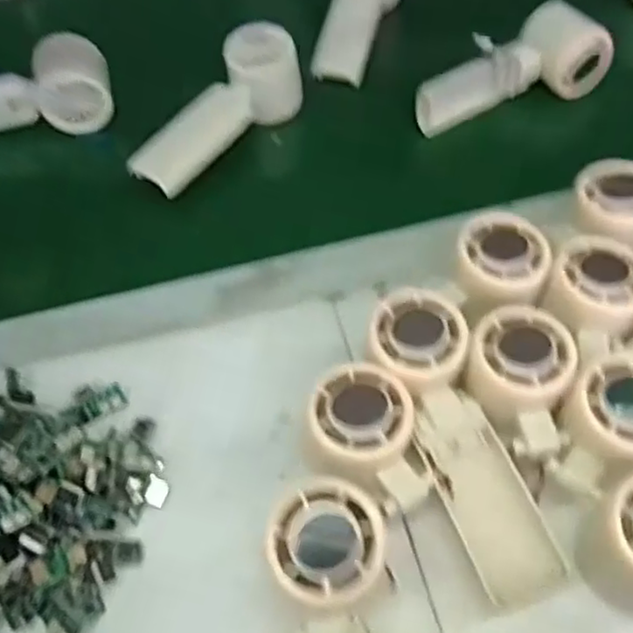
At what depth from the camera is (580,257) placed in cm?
40.3

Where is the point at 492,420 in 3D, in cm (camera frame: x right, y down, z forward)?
(9.7, 5.7, 38.0)

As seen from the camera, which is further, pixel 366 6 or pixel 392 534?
pixel 366 6

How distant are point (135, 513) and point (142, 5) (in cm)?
61.0

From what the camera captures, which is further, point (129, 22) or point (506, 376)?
point (129, 22)

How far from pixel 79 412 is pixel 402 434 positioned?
18.9 cm

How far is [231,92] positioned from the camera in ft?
1.754

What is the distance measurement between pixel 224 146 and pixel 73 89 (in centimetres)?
12.0

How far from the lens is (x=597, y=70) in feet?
1.844

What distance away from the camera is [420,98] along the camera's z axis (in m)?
0.545

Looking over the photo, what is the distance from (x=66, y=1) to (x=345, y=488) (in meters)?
0.614

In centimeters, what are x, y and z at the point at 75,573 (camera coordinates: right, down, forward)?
(-11.9, 12.7, 34.6)

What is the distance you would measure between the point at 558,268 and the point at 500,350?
0.230 ft

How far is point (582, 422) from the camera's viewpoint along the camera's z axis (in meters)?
0.354

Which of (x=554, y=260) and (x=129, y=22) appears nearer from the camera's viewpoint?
(x=554, y=260)

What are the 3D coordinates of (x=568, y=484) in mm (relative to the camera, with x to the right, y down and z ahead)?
(130, 87, 356)

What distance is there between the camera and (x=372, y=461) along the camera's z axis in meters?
0.344

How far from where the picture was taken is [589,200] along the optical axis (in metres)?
0.437

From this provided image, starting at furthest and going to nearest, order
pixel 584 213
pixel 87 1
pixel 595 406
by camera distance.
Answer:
pixel 87 1 > pixel 584 213 > pixel 595 406

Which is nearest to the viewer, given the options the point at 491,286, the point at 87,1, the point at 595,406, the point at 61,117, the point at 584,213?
the point at 595,406

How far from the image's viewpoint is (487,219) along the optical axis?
42.3cm

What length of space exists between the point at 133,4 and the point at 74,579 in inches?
24.93

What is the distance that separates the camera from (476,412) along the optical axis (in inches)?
14.85
